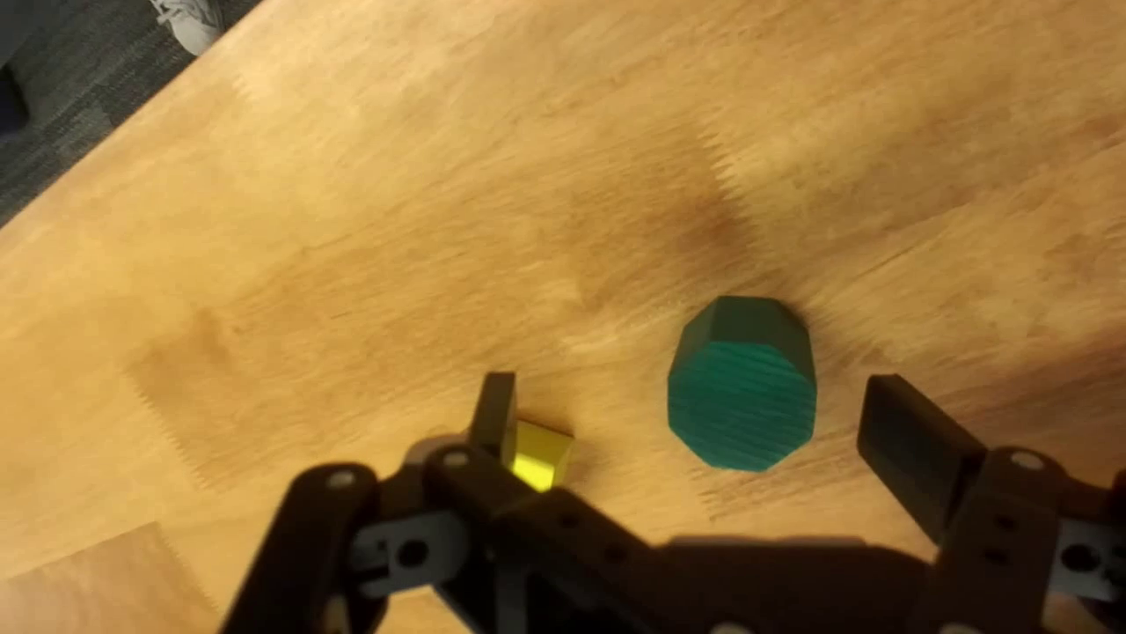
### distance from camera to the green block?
About 166 mm from the camera.

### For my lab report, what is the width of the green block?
It's about 37 mm across.

